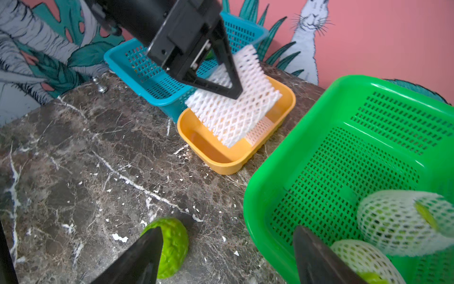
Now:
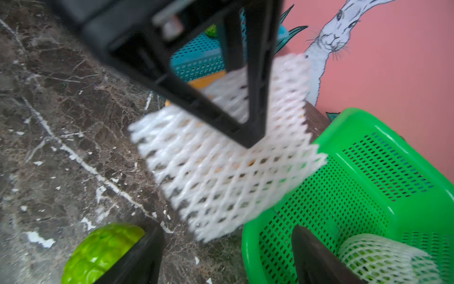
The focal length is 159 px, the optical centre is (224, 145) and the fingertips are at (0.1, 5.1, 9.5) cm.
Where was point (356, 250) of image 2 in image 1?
[366, 207]
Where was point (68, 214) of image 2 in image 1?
[132, 219]
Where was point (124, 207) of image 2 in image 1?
[165, 209]
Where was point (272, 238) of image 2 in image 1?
[286, 213]
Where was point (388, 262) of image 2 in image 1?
[394, 210]
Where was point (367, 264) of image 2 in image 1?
[377, 217]
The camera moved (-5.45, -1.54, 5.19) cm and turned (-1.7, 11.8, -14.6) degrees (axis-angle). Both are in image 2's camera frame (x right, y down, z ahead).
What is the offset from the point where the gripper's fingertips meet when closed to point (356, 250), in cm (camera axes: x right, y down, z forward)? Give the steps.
In image 1: (366, 207)
Lens distortion: small
Without the rotation = (366, 207) rotated by (1.7, -11.8, 14.6) degrees = (299, 219)
Shift in x = 299 − 356 = -57 px
Pixels from centre = 299 − 224 = 75 px
Depth = (focal length × move right − pixels from centre × move ahead) ÷ shift = (159 × (-5.45) − 75 × 5.19) ÷ (-57) = (-866.55 − 389.25) ÷ (-57) = -1255.8 ÷ (-57) = 22.0 cm
Right of the camera ≈ 18.2 cm
Down from the camera ≈ 13.4 cm
From the fingertips = (right, down, depth) − fingertips = (18.2, 13.4, 22.0) − (0.1, 5.1, 9.5) = (18.1, 8.3, 12.5) cm
Is that point where the fingertips would close? no
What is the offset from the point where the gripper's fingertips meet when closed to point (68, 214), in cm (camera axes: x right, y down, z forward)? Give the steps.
In image 1: (132, 219)
Lens distortion: small, but non-square pixels can throw off triangulation
Estimated depth ≈ 19.7 cm
Right of the camera ≈ -19.4 cm
Down from the camera ≈ 7.9 cm
From the fingertips = (right, down, depth) − fingertips = (-19.4, 7.9, 19.7) − (0.1, 5.1, 9.5) = (-19.5, 2.8, 10.2) cm
Is that point where the fingertips would close? no
